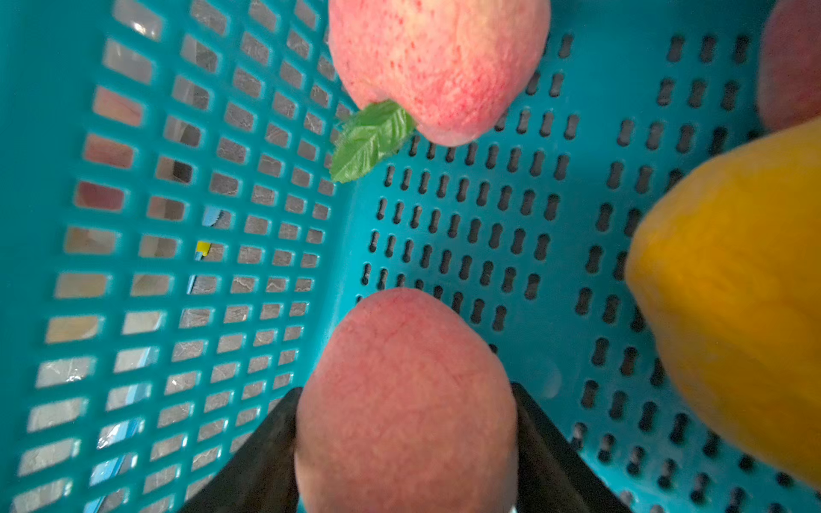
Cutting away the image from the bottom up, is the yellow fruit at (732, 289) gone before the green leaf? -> Yes.
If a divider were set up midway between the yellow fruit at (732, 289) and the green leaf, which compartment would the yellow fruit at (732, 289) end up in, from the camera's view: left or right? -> Right.
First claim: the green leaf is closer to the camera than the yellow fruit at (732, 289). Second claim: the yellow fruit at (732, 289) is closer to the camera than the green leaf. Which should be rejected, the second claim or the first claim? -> The first claim.
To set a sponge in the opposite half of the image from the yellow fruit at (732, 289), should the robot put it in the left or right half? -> Left.
